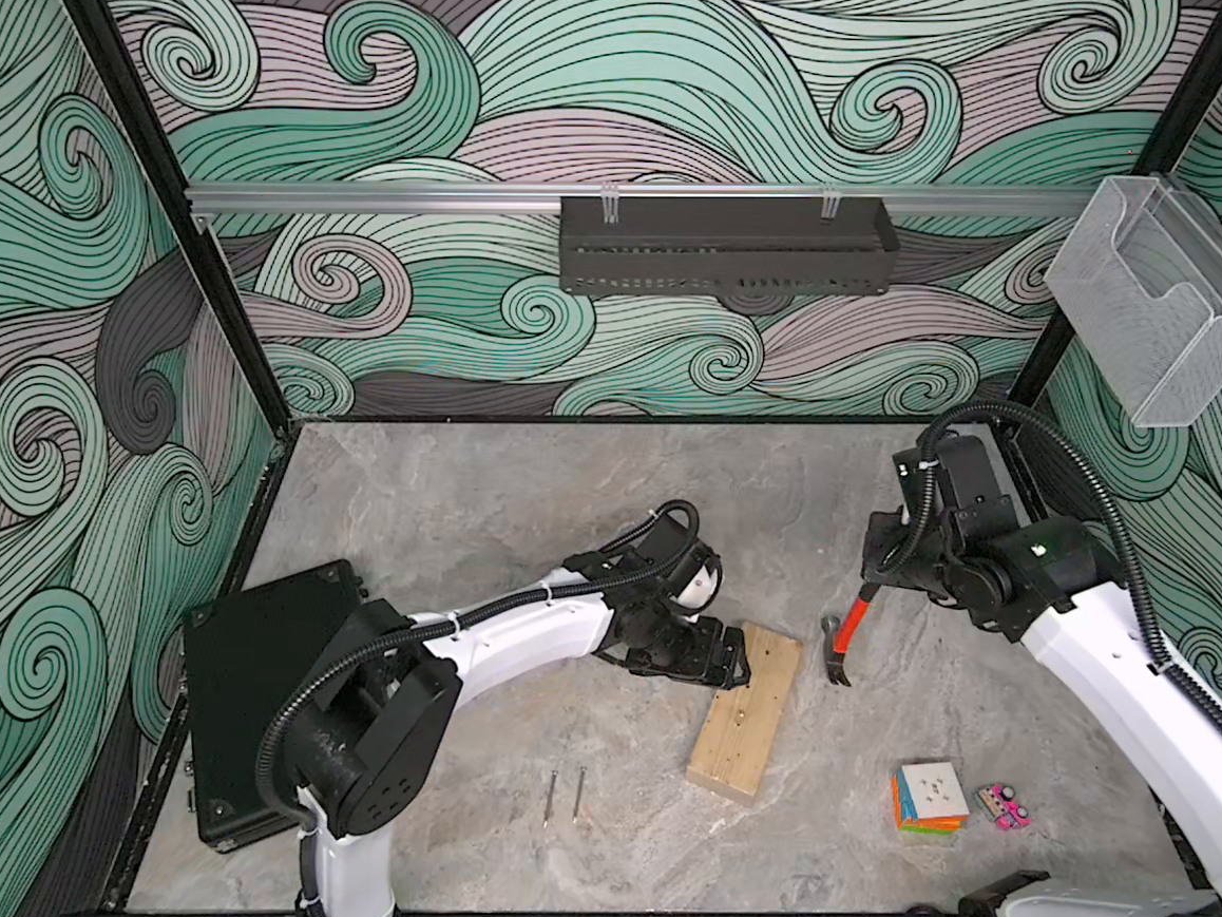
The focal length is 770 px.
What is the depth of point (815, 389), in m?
1.24
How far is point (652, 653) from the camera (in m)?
0.76
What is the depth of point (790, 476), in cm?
117.1
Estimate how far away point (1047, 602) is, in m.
0.49
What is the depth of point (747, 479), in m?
1.16
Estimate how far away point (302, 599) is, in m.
0.99
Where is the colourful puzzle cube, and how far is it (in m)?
(925, 799), 0.803 m
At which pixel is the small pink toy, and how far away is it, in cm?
(998, 800), 83.0 cm
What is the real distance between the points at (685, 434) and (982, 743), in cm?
59.4
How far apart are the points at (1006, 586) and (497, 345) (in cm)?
84.2
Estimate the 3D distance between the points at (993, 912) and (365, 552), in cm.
83.2
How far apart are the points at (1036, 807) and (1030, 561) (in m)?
0.50
